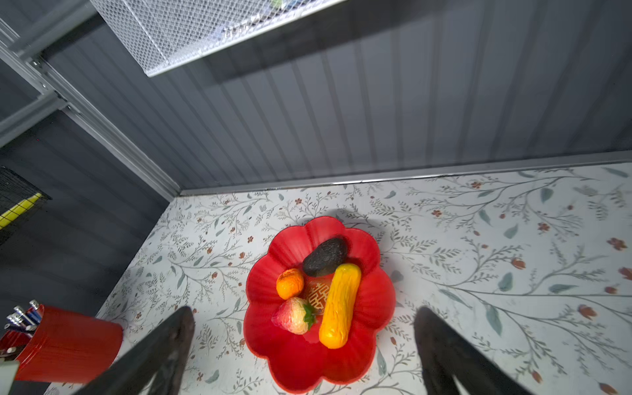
The extra depth of pixel (335, 182) over pixel (457, 276) is 8.5 in.
The camera sees pixel (57, 327) at a depth of 16.0 in.
Between pixel (90, 29) and pixel (75, 223), the one closer to the camera is pixel (90, 29).
Seen from the camera, pixel (107, 75) lies at a depth of 20.3 in.
The photo places pixel (282, 279) at a depth of 15.4 in.
